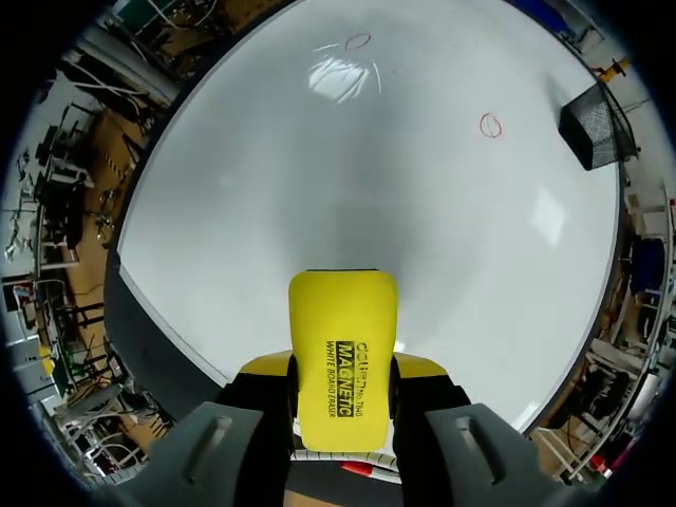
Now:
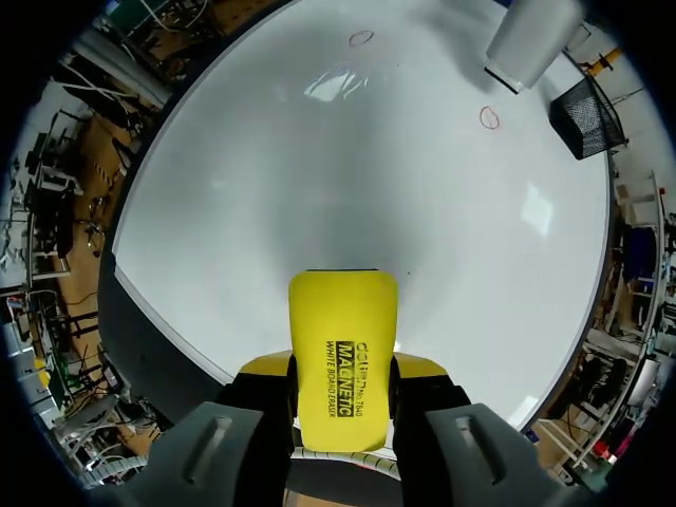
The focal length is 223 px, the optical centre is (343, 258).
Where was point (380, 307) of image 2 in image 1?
moved
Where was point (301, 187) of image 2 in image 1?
[306, 187]
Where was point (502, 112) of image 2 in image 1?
[506, 118]
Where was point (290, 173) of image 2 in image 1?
[296, 173]
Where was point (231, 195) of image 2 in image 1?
[237, 193]
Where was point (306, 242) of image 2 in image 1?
[310, 242]
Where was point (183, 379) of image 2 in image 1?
[183, 374]
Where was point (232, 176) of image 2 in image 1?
[238, 175]
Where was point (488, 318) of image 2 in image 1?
[491, 324]
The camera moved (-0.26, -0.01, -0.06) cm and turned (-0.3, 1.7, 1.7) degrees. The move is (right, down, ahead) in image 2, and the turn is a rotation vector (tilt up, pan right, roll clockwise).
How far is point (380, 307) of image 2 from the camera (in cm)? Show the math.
Match in image 1: it moved, so can't triangulate
Estimated depth: about 9.1 cm
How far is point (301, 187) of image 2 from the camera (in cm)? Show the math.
Match in image 1: (306, 187)
Lens distortion: small
Corrected for the turn = (306, 187) rotated by (0.3, -1.7, -1.7) degrees = (297, 187)
Shift in x = 297 - 301 = -4 px, too small to triangulate
Estimated depth: about 15.9 cm
